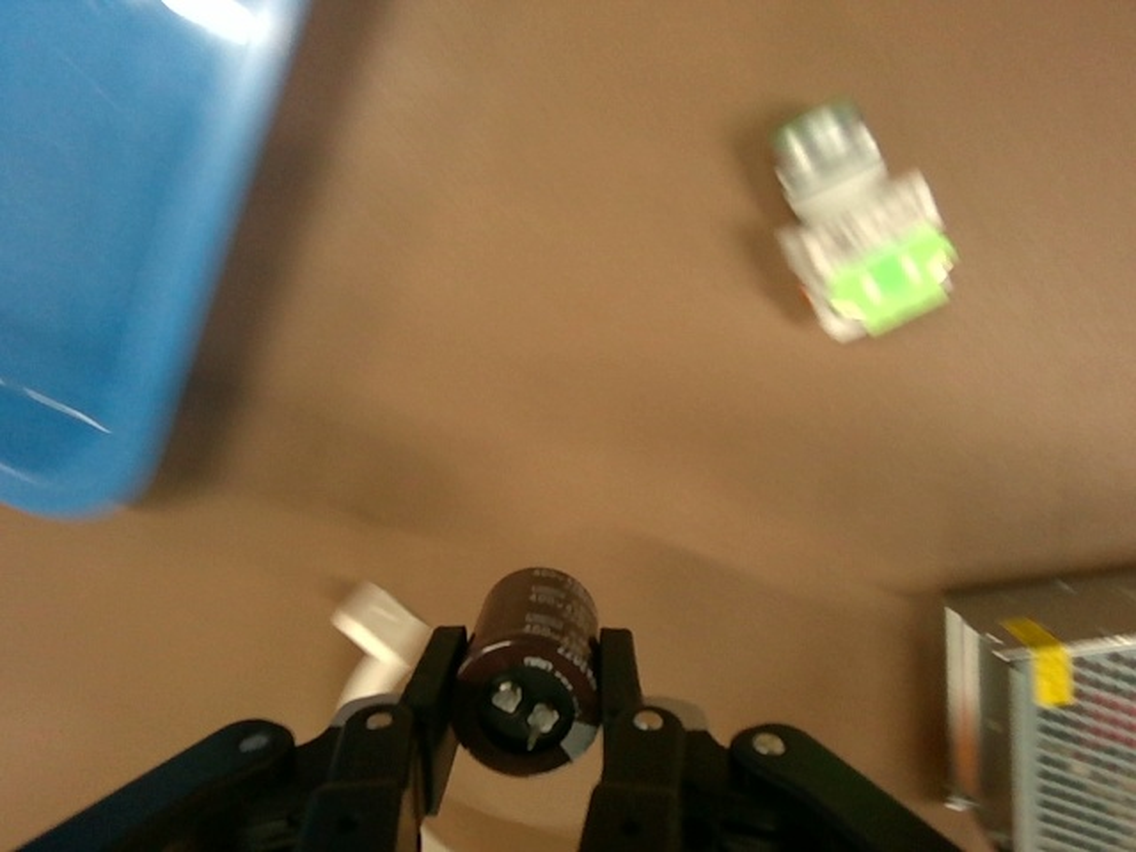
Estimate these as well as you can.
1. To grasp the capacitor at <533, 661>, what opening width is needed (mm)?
About 28 mm.
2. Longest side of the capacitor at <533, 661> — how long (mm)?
46 mm, roughly.
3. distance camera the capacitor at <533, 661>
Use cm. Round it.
13 cm.
